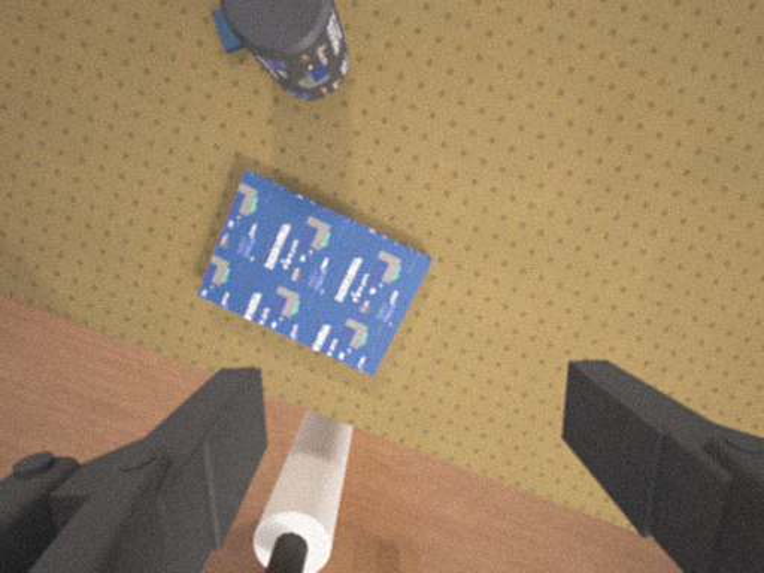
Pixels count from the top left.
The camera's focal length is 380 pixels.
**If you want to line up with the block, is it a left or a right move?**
That's left.

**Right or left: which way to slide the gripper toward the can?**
Confirmed: left.

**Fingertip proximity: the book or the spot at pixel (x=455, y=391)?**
The book — that one's closer.

